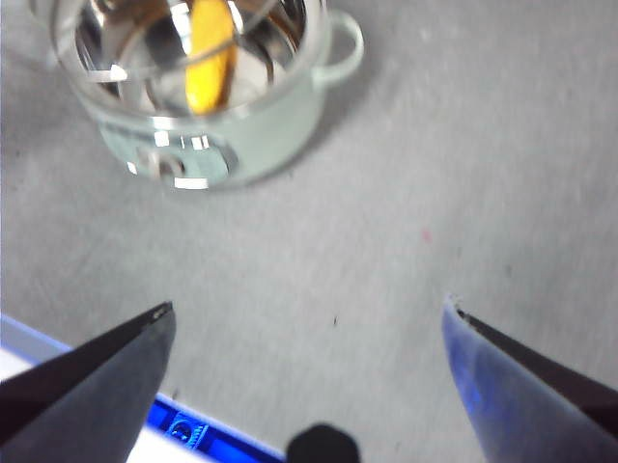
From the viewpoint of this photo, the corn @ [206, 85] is 42.8 cm away.
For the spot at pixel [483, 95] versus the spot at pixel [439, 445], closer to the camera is the spot at pixel [439, 445].
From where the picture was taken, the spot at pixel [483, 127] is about 50.0 cm away.
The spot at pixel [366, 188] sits 47.1 cm from the camera.
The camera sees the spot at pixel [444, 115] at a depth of 50.4 cm.
